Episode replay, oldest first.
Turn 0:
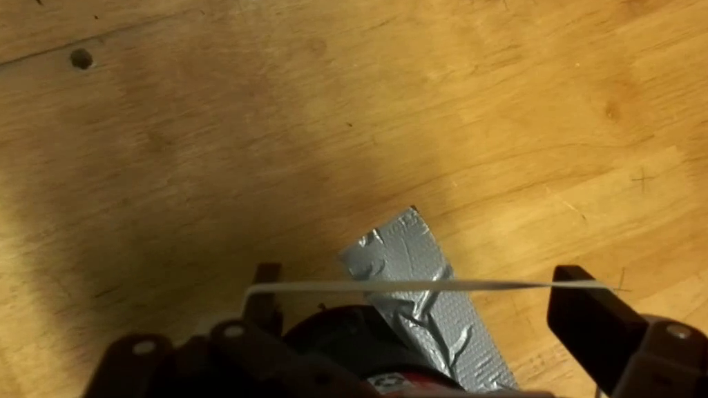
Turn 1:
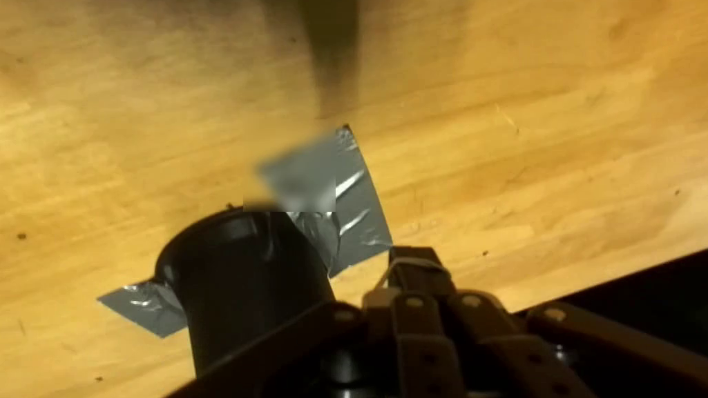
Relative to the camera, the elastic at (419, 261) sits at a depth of 156 mm.
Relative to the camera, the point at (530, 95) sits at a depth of 252 mm.
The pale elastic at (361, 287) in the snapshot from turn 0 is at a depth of 255 mm.
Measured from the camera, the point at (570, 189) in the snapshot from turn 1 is 338 mm away.
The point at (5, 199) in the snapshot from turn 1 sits 194 mm from the camera.
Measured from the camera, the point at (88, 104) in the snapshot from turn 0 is 228 mm away.
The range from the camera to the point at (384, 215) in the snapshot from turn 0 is 260 mm.
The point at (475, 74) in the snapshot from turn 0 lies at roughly 274 mm from the camera.
